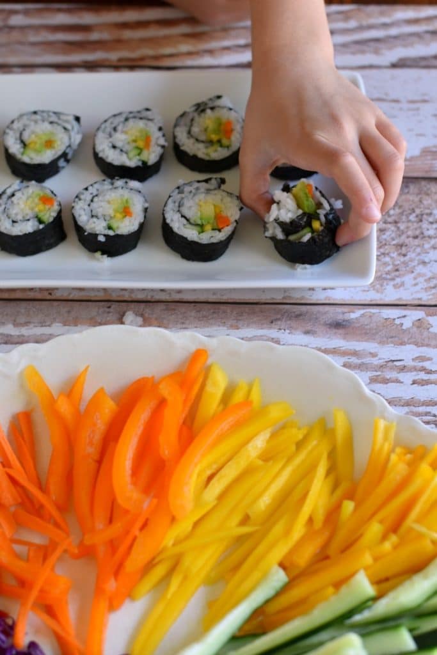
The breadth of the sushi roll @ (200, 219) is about 3.8cm.
